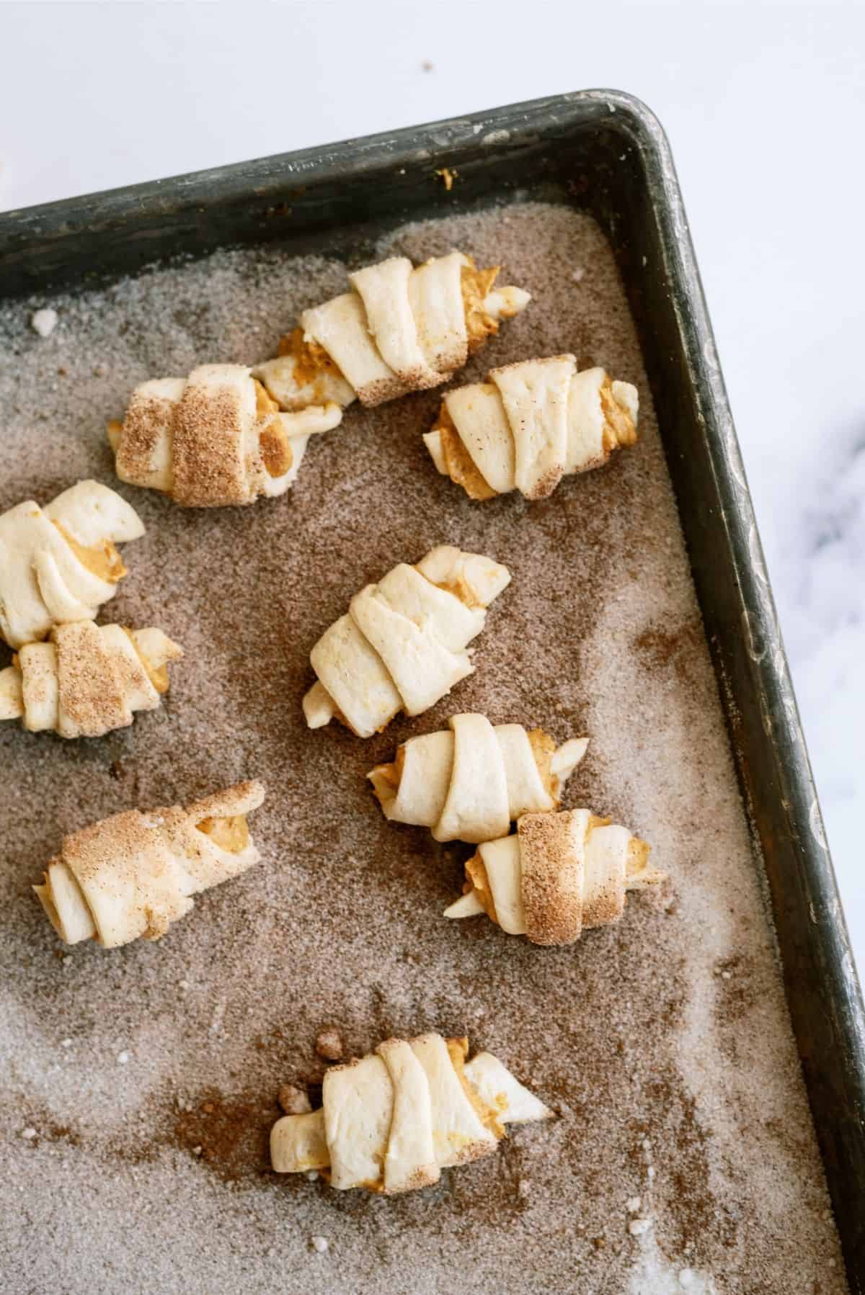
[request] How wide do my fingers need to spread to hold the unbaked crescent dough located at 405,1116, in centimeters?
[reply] Approx. 4.6 centimeters
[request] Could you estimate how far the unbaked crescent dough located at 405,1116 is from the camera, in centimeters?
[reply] Approx. 52.5 centimeters
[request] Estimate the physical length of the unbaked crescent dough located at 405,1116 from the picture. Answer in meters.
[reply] Approx. 0.080 meters
